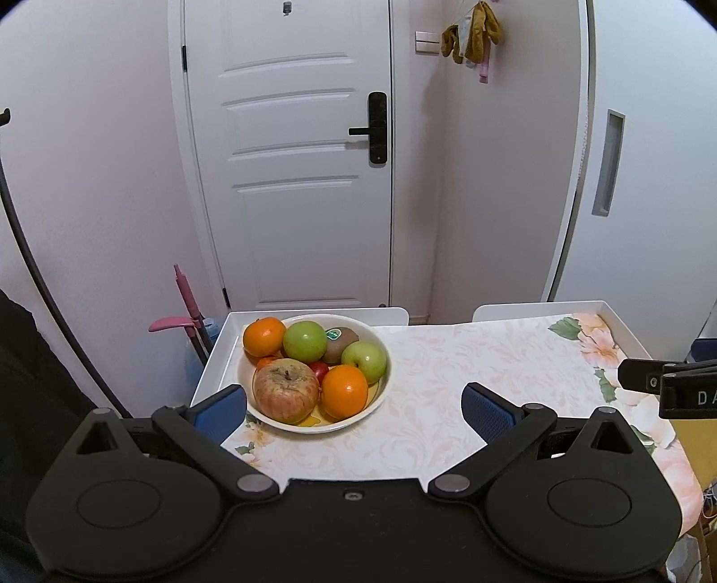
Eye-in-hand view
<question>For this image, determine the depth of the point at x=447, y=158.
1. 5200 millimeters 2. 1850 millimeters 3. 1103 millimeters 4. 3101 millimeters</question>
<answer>3. 1103 millimeters</answer>
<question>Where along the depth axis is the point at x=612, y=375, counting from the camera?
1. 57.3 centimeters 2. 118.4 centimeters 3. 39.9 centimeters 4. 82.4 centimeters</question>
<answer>3. 39.9 centimeters</answer>
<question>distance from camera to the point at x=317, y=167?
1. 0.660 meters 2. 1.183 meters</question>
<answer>2. 1.183 meters</answer>
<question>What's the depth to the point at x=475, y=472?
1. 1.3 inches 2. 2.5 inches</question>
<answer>2. 2.5 inches</answer>
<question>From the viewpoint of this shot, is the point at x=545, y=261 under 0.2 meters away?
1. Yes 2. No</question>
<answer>2. No</answer>
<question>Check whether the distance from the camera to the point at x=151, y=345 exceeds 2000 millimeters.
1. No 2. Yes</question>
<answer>1. No</answer>
